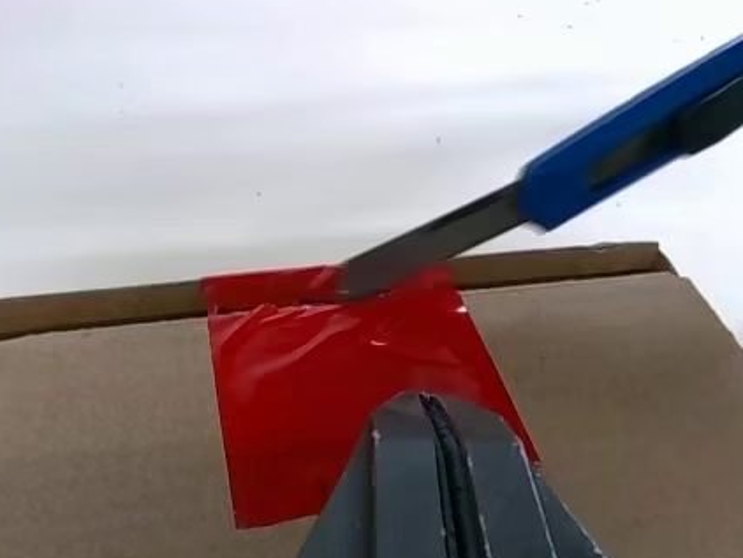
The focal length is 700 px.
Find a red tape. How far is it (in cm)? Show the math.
Pixel: (308, 363)
Opposite edges: (220, 405), (492, 359)
Size in pixels = √((492 - 220)² + (405 - 359)²) = 276 px
Physical size ≈ 4.5 cm
Depth = focal length × physical size / size in pixels = 700 × 4.5 / 276 = 11.4 cm
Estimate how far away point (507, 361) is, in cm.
11.6
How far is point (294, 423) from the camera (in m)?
0.102
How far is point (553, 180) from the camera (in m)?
0.109
